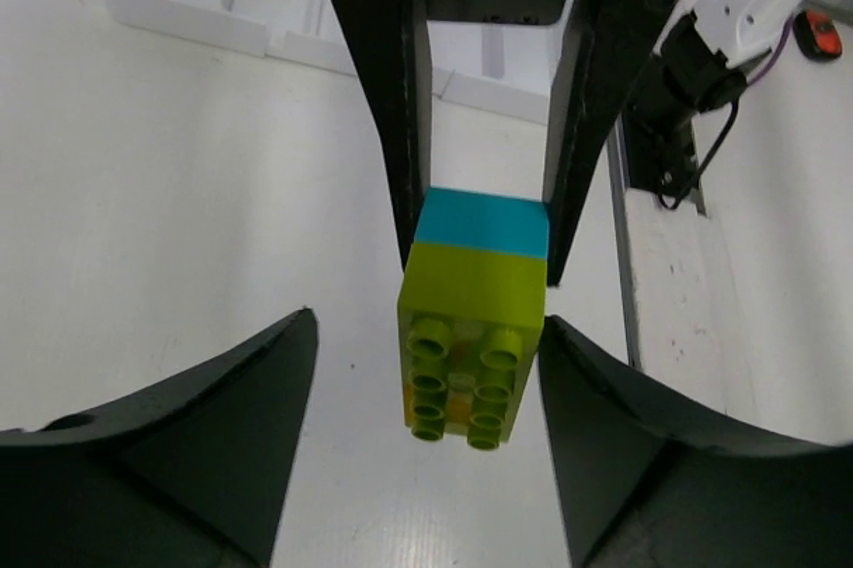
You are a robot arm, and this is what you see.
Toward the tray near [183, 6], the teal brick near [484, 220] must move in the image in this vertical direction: up.
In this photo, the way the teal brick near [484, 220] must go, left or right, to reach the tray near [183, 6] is left.
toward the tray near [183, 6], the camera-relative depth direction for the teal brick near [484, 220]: farther
